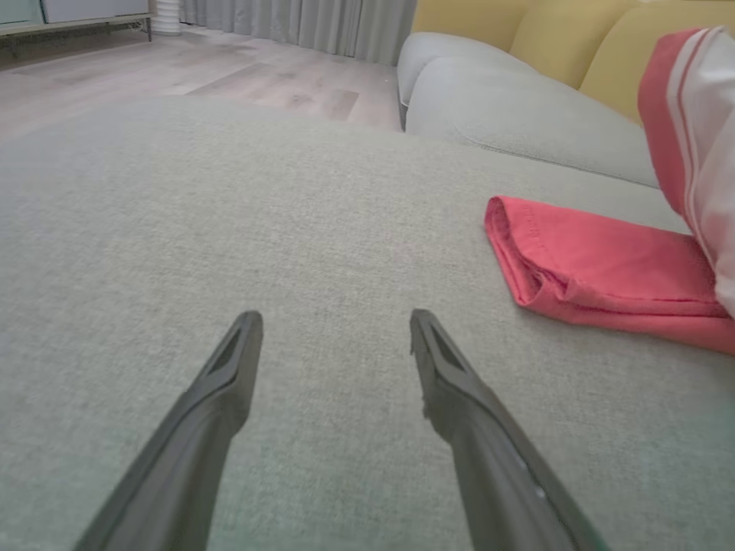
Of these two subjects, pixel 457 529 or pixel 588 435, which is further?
pixel 588 435

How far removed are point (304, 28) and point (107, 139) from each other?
3.587 m

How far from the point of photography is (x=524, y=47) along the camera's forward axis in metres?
2.194

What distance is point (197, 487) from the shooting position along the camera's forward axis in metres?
0.060

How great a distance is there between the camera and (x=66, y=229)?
0.621 feet

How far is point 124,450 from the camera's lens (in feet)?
0.396

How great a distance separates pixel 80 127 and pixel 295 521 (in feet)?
1.183

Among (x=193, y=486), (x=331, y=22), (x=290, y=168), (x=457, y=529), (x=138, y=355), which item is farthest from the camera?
(x=331, y=22)

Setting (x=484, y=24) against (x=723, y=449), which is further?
(x=484, y=24)

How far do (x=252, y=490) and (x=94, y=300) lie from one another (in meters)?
0.112

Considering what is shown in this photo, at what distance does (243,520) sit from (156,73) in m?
2.275

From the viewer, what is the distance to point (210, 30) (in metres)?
3.137

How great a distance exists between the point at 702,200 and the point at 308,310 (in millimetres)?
220

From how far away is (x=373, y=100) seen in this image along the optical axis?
2.167 meters

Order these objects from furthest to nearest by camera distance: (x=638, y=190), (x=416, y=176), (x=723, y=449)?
(x=638, y=190)
(x=416, y=176)
(x=723, y=449)

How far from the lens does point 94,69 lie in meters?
1.668

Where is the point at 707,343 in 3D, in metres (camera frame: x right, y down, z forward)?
(0.181, 0.037, 0.208)

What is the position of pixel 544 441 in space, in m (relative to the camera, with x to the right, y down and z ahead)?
(0.072, 0.068, 0.155)

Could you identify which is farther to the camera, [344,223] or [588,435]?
[344,223]

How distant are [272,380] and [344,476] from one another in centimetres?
4.6

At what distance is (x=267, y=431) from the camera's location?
13.6 centimetres

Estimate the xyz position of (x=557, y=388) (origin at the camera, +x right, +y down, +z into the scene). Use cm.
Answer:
(8.6, 5.1, 17.5)

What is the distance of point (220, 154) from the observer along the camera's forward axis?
286 millimetres
